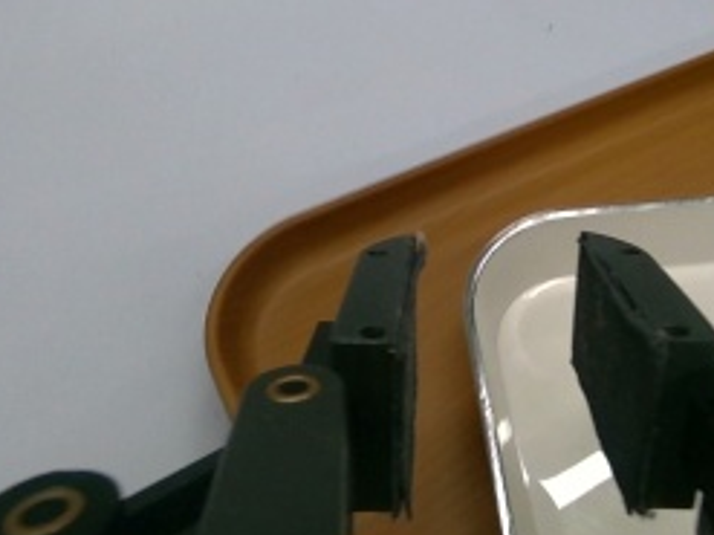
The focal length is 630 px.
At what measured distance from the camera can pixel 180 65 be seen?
0.773 feet

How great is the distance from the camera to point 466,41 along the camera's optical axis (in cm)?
23.4

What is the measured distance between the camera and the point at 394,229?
0.174 meters

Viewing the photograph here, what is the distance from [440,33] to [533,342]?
0.142 meters

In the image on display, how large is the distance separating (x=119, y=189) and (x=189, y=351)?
65 mm

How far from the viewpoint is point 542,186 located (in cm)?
18.0

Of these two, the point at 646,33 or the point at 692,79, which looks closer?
the point at 692,79

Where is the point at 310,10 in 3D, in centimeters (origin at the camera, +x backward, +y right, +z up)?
(-25.4, -1.8, 10.4)

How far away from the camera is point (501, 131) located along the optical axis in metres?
0.200

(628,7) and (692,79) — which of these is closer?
(692,79)

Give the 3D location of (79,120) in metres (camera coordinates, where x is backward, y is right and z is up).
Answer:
(-0.219, -0.092, 0.049)

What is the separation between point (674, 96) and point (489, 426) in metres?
0.137

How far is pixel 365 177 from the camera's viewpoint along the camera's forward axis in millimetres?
191

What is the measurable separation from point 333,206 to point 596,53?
0.129 m

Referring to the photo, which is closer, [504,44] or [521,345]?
[521,345]

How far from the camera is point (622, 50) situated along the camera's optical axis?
0.735 feet

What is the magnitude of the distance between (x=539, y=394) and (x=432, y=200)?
0.209ft

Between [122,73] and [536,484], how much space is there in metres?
0.198

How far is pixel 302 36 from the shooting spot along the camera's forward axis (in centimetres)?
24.3

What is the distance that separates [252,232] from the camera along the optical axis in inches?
7.14

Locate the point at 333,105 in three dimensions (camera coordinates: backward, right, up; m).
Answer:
(-0.215, -0.007, 0.055)

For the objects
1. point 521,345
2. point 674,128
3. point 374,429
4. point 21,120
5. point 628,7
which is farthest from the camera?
point 628,7

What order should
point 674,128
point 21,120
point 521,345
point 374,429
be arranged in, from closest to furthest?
point 374,429
point 521,345
point 674,128
point 21,120
